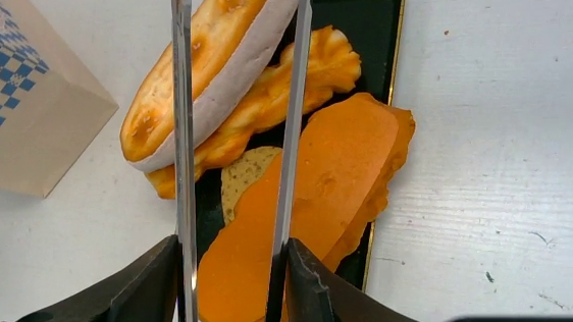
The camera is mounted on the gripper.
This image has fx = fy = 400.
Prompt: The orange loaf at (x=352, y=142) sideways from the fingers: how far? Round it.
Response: 8 cm to the right

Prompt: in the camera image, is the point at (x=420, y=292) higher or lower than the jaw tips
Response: lower

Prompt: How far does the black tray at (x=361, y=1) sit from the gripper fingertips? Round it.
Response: 32 cm

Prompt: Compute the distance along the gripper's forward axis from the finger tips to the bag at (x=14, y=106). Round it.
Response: 24 cm

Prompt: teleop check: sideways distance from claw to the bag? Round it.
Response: 22 cm to the left

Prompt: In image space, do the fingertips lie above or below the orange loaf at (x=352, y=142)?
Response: below

